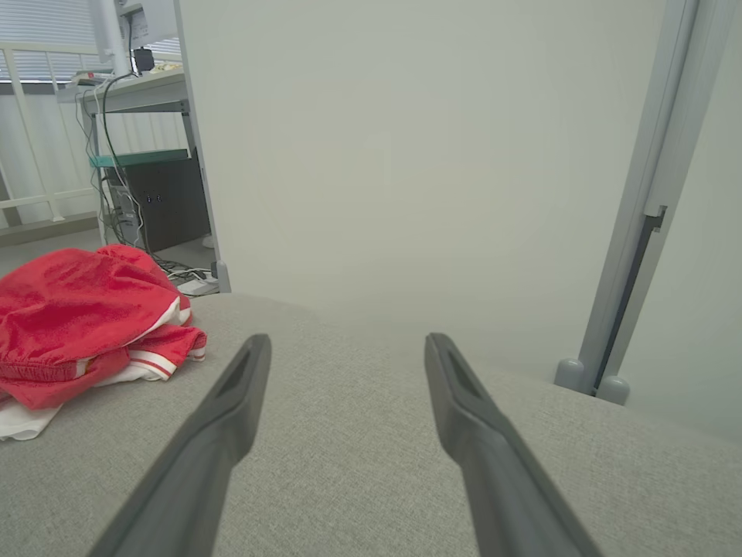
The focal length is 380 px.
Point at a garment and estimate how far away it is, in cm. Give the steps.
Pixel: (85, 312)
Endpoints: (25, 264), (78, 394)
Size in the image = √((78 - 25)² + (394 - 264)²) = 140 px
Physical size ≈ 13.4 cm
Distance from the camera = focal length × physical size / size in the image = 380 × 13.4 / 140 = 36.4 cm
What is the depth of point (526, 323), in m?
0.66
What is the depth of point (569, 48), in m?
0.49
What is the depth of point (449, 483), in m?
0.26
